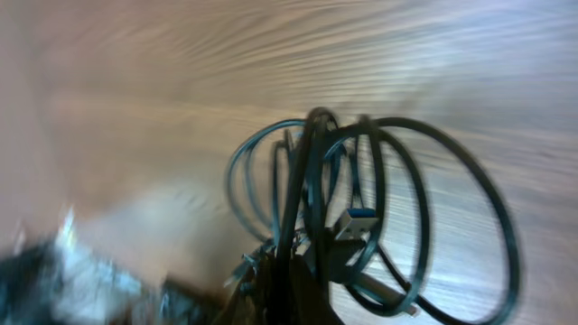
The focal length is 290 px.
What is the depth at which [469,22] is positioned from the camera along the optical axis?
26.7 centimetres

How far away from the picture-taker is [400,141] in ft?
1.05

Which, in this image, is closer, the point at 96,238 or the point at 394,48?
the point at 394,48

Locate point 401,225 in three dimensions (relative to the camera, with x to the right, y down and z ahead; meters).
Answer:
(0.134, 0.075, 0.342)

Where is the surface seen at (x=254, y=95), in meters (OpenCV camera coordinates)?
(-0.045, -0.091, 0.405)

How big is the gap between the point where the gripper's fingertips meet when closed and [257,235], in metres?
0.38

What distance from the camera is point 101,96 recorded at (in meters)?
0.60

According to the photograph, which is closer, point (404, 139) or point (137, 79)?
point (404, 139)

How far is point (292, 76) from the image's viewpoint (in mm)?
370

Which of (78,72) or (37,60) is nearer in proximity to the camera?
(78,72)

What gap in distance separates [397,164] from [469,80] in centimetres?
10.7

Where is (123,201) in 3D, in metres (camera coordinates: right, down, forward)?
(-0.361, 0.090, 0.645)

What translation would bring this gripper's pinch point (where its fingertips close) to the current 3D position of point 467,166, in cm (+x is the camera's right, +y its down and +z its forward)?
(18.3, -2.9, 19.9)

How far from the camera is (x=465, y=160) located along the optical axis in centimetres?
29.3

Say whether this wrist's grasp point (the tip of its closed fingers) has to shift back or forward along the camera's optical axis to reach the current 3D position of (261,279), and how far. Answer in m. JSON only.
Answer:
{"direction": "back", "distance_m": 0.023}

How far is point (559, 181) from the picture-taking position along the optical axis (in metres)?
0.26

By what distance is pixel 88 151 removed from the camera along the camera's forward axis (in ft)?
2.21

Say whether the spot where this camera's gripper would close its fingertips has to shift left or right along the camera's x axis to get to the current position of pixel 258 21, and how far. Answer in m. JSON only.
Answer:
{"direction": "left", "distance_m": 0.036}

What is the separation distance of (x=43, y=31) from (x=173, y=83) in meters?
0.44

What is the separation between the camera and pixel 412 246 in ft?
1.12

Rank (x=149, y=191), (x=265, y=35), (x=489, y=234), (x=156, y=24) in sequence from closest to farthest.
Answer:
(x=489, y=234)
(x=265, y=35)
(x=156, y=24)
(x=149, y=191)

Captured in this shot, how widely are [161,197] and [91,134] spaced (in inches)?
9.69

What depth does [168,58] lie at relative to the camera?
475mm

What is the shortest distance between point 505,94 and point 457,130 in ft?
0.16

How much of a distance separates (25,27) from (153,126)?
0.47 metres

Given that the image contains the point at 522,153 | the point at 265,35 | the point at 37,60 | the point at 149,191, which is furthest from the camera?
the point at 37,60

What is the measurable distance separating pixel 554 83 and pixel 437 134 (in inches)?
3.87
